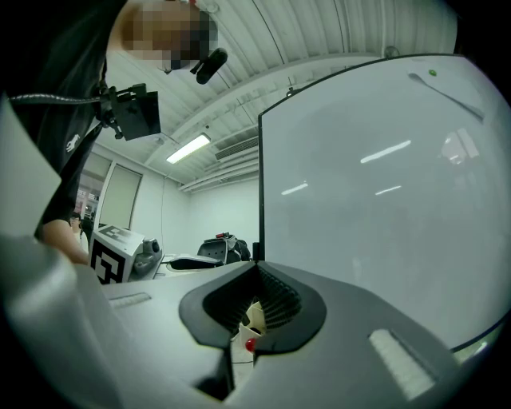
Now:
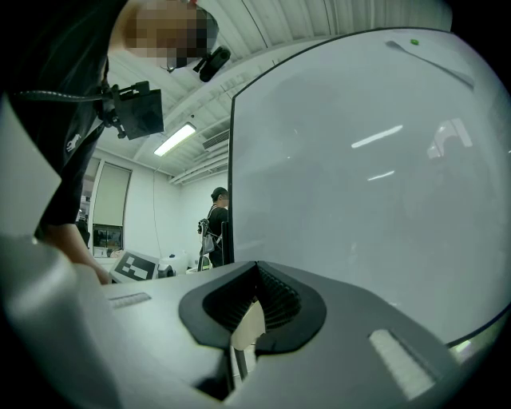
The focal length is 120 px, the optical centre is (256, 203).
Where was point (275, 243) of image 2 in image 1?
[310, 263]
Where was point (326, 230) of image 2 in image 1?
[359, 252]
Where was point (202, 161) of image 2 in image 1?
[213, 171]
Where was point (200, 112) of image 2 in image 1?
[214, 123]
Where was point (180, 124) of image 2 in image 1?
[194, 134]
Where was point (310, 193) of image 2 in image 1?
[346, 219]
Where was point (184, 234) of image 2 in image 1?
[191, 240]
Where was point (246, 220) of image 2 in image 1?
[280, 241]
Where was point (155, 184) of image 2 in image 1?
[165, 190]
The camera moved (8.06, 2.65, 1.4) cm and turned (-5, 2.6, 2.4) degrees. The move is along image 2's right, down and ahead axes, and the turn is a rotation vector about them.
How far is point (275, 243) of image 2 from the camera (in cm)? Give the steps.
In image 1: (310, 263)
Lens distortion: too large to triangulate
Depth by eye ≈ 25.8 cm
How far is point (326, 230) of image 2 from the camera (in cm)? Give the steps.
In image 1: (359, 252)
Lens distortion: too large to triangulate
Depth by eye ≈ 19.7 cm
